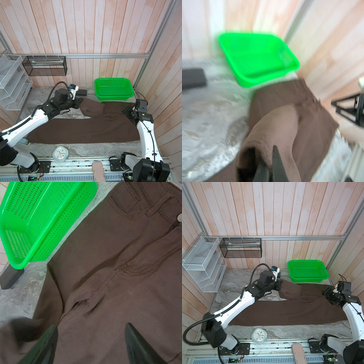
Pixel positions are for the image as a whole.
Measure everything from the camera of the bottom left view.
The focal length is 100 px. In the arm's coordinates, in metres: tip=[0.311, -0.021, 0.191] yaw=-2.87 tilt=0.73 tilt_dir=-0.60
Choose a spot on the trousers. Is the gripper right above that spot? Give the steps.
Trousers: at (140, 276)
Spot straight below the gripper: (121, 301)
Gap right in the image ~ 0.037 m
Gap up in the image ~ 0.048 m
Image right, in the arm's axes = (cos(yaw), sin(yaw)) = (cos(-2.87), sin(-2.87)) = (-0.963, -0.268)
Image up, in the arm's axes = (-sin(yaw), cos(yaw)) = (0.268, -0.963)
Move = gap right * image right + gap up * image up = 0.037 * (-0.963, -0.268) + 0.048 * (0.268, -0.963) = (-0.023, -0.056) m
Target = tip + move = (0.311, -0.021) + (-0.023, -0.056) = (0.288, -0.077) m
Distance to move = sqrt((-0.023)**2 + (-0.056)**2) = 0.061 m
Lined up (within 0.02 m)? 0.061 >= 0.02, so no
